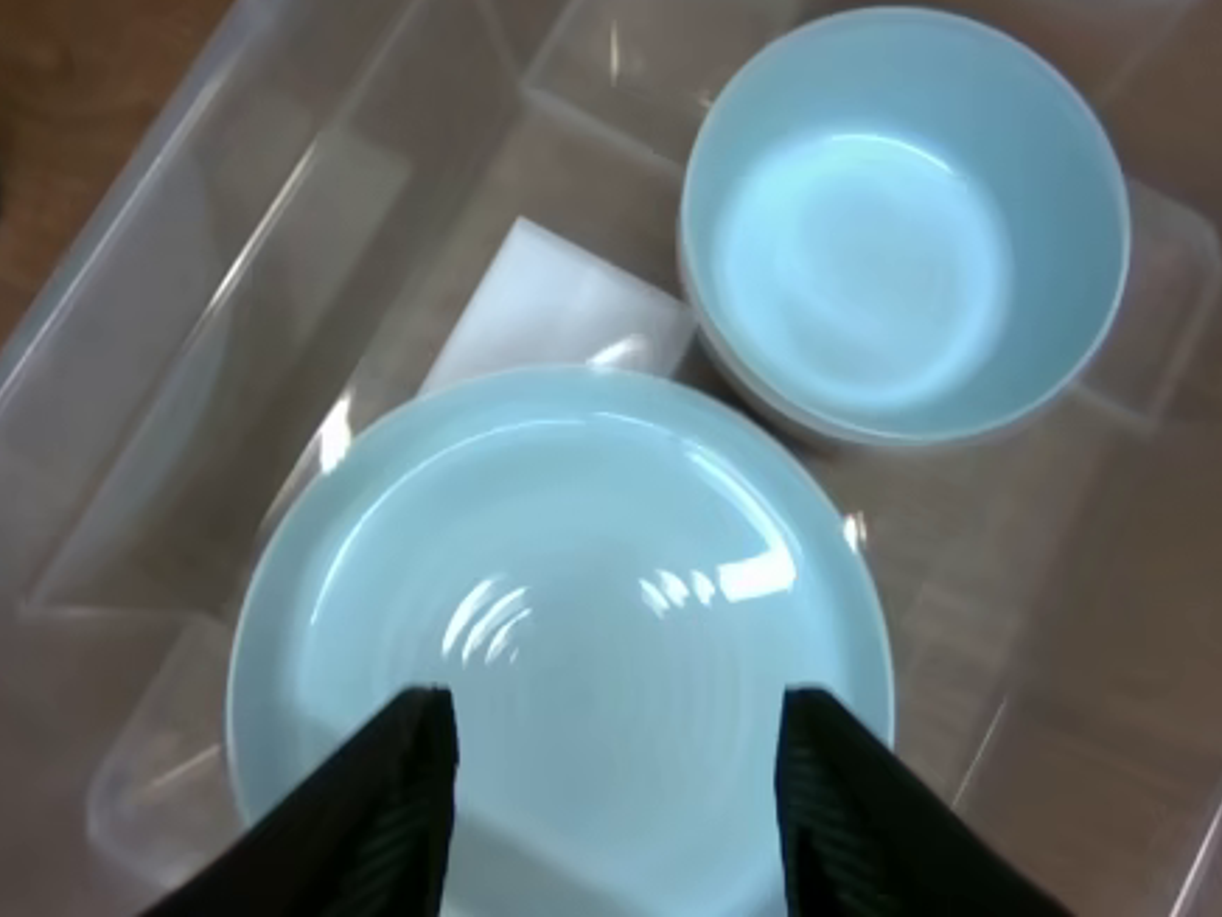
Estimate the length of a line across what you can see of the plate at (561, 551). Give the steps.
Physical size ~ 18.6 cm
Edges: (240, 635), (888, 646)
Apparent size = sqrt((888 - 240)**2 + (646 - 635)**2) = 648 px
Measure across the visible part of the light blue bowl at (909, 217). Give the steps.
Physical size ~ 11.9 cm
Edges: (682, 227), (1128, 227)
Apparent size = 1128 - 682 = 446 px
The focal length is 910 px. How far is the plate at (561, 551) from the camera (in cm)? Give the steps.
Depth = focal length * physical size / apparent size = 910 * 18.6 / 648 = 26.1 cm
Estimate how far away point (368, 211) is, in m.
0.27
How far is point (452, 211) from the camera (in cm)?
31.8
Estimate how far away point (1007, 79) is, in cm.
24.9
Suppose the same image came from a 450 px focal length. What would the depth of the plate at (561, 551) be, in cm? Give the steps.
Depth = focal length * physical size / apparent size = 450 * 18.6 / 648 = 12.9 cm
